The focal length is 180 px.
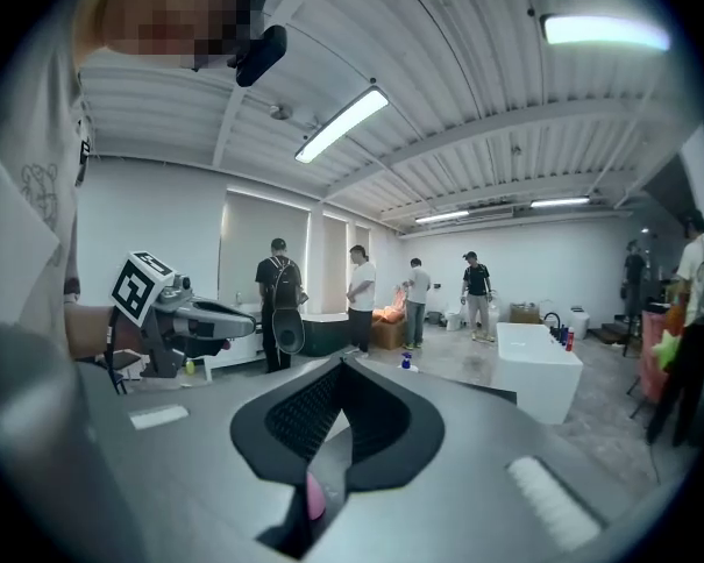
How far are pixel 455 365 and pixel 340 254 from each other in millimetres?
2907

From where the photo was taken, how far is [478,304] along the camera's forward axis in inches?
116.54

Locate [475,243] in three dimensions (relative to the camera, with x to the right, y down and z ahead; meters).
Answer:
(2.974, -0.889, 3.718)

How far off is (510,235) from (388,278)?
10.372 ft

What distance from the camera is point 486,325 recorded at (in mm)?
2900

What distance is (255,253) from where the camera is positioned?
250.5 centimetres

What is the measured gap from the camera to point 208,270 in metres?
1.975

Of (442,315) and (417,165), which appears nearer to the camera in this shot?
(417,165)

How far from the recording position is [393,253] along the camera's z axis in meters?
4.905

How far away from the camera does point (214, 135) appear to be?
4.445 feet

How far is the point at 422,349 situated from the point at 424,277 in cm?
119.8

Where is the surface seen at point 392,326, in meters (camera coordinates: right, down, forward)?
(0.644, 0.710, 2.722)

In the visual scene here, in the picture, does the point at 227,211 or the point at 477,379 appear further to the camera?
the point at 227,211

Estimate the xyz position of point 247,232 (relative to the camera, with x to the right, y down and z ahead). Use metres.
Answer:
(-1.602, -0.751, 2.400)

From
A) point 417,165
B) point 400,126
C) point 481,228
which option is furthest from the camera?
point 481,228

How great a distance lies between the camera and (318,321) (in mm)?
2496

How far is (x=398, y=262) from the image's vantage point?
16.618ft

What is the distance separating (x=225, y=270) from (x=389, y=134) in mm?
2787

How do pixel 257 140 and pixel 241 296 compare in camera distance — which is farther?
pixel 241 296

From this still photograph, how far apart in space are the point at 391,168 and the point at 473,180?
1.592m

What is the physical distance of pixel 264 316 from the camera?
165.4 centimetres

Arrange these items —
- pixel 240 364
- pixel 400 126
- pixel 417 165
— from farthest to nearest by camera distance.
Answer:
1. pixel 417 165
2. pixel 240 364
3. pixel 400 126

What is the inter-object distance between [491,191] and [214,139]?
423.1 cm
